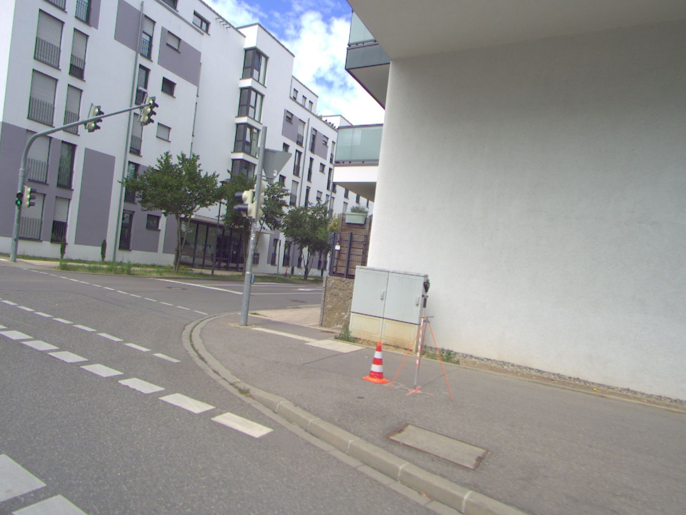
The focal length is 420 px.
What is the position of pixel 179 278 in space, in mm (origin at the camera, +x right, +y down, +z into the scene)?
(-8418, 1049, 21235)

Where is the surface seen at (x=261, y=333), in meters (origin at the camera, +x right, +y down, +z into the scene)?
(-1.64, 1.47, 8.34)

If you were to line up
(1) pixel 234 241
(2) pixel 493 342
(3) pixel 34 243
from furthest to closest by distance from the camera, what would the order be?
(1) pixel 234 241 → (3) pixel 34 243 → (2) pixel 493 342

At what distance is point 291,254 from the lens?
41.8 metres

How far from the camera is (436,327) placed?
9.25 meters

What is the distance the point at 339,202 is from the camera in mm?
49756

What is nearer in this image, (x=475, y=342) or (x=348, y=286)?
(x=475, y=342)

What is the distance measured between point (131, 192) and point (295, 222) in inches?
513

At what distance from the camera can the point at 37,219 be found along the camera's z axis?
20919mm

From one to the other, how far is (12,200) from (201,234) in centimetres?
1818

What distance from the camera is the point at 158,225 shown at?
90.6 feet

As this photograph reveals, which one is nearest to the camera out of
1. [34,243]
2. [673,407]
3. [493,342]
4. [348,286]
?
[673,407]

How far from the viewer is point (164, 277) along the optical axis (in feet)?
67.3

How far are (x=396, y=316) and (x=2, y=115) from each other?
2133 cm

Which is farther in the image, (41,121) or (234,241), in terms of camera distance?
(234,241)

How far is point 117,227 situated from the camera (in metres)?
24.6

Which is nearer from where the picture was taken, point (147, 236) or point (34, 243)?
point (34, 243)

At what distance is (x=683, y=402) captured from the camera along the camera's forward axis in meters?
7.26

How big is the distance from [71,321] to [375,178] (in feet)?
23.6

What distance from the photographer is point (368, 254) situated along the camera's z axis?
33.5 ft

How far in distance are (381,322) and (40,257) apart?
19063mm

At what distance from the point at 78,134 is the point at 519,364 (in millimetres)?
24079

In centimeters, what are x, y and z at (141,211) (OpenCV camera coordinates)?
(-1273, -279, 2618)
